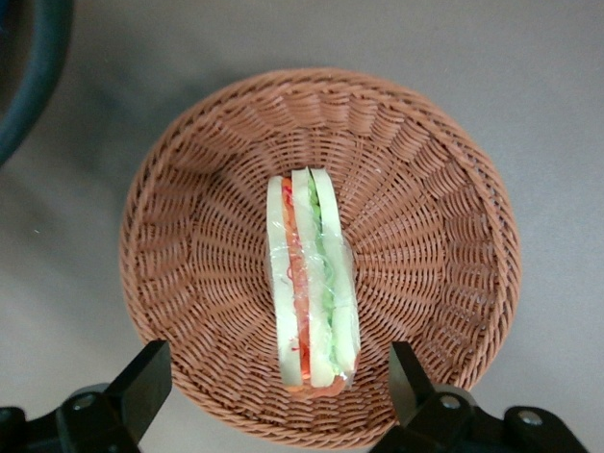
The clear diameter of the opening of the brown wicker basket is 27.1 centimetres.
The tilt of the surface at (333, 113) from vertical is 27 deg.
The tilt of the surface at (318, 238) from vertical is 46 deg.
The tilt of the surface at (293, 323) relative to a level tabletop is 39 deg.
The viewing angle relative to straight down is 15 deg.
